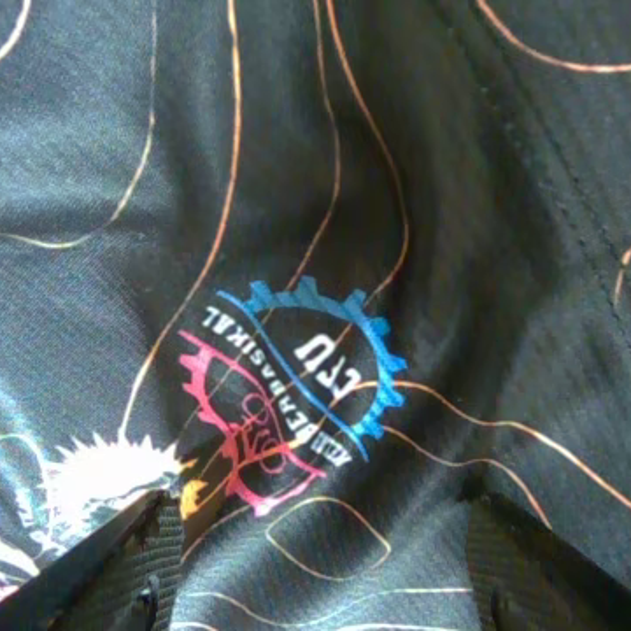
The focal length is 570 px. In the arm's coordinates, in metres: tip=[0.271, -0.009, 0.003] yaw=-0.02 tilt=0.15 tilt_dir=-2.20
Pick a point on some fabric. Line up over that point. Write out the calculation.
Fabric: at (79, 176)
Going straight down, the gripper lands at: (325, 487)
Error right in the image ≈ -0.038 m
Error up in the image ≈ 0.053 m
Image right, in the arm's axes = (cos(yaw), sin(yaw)) = (cos(-0.02), sin(-0.02)) = (1.000, -0.020)
Image up, in the arm's axes = (-sin(yaw), cos(yaw)) = (0.020, 1.000)
Move = error right * image right + error up * image up = -0.038 * (1.000, -0.020) + 0.053 * (0.020, 1.000) = (-0.037, 0.054) m
New position = tip + move = (0.271, -0.009) + (-0.037, 0.054) = (0.234, 0.045) m
Length of the move = sqrt((-0.037)^2 + 0.054^2) = 0.065 m
Lined up to begin with (within 0.02 m)? 0.065 >= 0.02, so no
